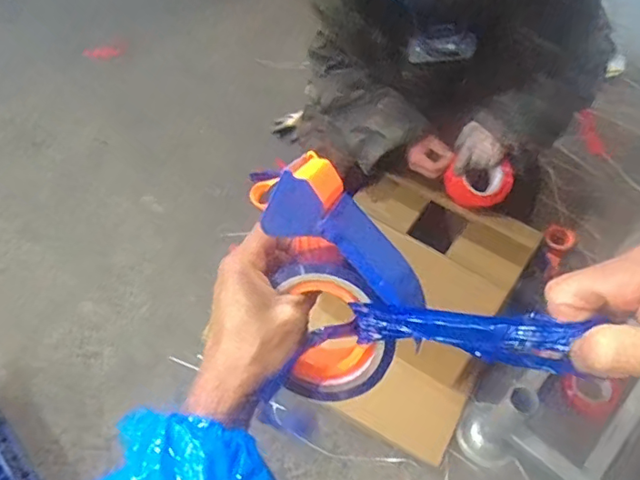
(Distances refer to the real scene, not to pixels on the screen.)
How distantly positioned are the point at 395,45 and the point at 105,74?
3.618 feet

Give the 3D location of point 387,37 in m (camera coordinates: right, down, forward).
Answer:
(0.117, -0.350, 0.965)

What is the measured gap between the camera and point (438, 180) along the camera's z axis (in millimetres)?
1039

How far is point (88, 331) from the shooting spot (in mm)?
1339

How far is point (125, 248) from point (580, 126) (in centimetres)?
133.3

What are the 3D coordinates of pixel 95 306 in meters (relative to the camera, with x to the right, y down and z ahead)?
(-0.553, 0.164, 1.371)

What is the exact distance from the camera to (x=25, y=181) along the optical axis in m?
1.578

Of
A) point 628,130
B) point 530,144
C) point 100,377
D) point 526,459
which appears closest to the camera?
point 530,144

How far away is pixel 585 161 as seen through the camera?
62.93 inches

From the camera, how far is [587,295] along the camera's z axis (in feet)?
0.927

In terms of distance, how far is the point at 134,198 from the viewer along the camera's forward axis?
1.546 metres

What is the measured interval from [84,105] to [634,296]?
171.8 cm

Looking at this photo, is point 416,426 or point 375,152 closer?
point 375,152

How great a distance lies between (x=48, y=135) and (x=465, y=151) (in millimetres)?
1244

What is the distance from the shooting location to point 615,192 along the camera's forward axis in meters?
1.512

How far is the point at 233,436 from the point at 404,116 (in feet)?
2.551

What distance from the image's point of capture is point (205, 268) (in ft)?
4.737

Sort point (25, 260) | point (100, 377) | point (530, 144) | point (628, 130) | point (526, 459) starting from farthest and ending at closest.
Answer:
point (628, 130), point (25, 260), point (100, 377), point (526, 459), point (530, 144)

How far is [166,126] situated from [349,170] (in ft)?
2.549

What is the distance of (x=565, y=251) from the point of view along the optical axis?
4.628 feet

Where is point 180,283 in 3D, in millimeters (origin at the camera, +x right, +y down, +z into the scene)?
(-357, 111, 1429)

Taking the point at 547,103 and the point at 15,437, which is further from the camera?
the point at 15,437

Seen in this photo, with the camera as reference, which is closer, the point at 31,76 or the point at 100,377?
the point at 100,377
